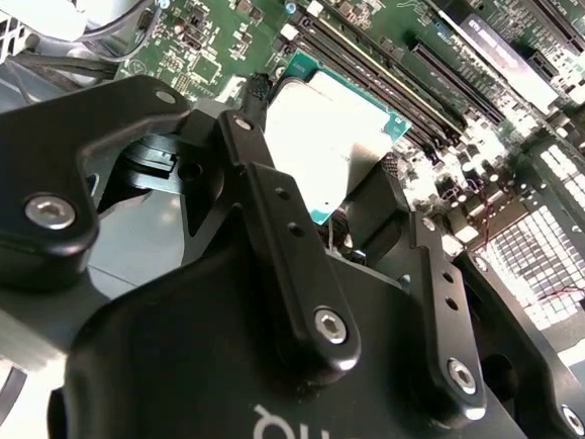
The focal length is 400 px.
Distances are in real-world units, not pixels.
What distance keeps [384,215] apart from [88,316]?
102 mm

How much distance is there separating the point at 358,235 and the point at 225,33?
18.7 centimetres

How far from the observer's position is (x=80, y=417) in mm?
53

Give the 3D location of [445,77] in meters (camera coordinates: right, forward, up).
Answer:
(0.104, 0.274, 0.097)

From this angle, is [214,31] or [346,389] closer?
[346,389]

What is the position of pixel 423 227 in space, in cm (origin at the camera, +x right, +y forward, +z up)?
(4.2, 13.0, -0.2)

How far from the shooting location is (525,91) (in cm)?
21.3

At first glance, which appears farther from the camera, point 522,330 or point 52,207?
point 522,330

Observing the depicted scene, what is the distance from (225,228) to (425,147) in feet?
0.820

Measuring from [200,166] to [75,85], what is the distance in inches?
10.13

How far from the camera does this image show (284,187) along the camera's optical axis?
0.315 feet

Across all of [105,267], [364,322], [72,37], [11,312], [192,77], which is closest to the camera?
[11,312]

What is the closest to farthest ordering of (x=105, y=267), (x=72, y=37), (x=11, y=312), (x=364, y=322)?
(x=11, y=312)
(x=364, y=322)
(x=72, y=37)
(x=105, y=267)

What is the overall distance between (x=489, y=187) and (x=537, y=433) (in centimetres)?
27.1

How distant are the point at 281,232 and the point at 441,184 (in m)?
0.289

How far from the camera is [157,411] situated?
5.3 cm

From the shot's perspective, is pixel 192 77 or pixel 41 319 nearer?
pixel 41 319

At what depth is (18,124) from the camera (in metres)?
0.074

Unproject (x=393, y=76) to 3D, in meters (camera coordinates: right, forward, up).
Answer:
(0.069, 0.276, 0.098)

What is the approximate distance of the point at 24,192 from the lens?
6.4cm

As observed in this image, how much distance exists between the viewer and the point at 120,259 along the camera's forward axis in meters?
0.252

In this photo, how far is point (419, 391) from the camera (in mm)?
76

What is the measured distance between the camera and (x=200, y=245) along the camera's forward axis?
0.346ft
